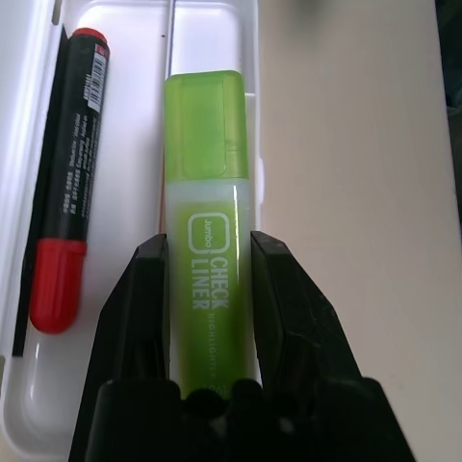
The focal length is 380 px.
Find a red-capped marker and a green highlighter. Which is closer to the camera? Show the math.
Red-capped marker: pixel (61, 245), depth ≈ 13.6 cm
Green highlighter: pixel (206, 156), depth ≈ 10.8 cm
Comparison: 10.8 < 13.6
Closer: green highlighter
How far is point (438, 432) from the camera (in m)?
0.134
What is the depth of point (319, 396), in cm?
6.2
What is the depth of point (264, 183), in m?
0.160
